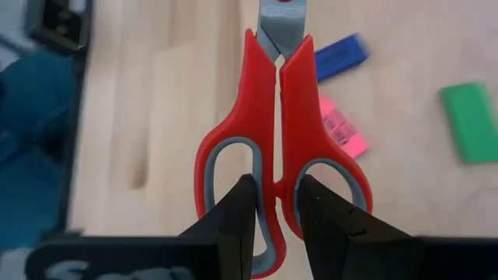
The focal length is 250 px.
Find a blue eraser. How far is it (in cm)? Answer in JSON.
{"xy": [338, 57], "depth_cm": 17.7}
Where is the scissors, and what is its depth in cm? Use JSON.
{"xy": [310, 148], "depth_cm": 9.4}
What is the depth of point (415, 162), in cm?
15.5
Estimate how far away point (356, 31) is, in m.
0.183
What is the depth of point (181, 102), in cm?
22.5
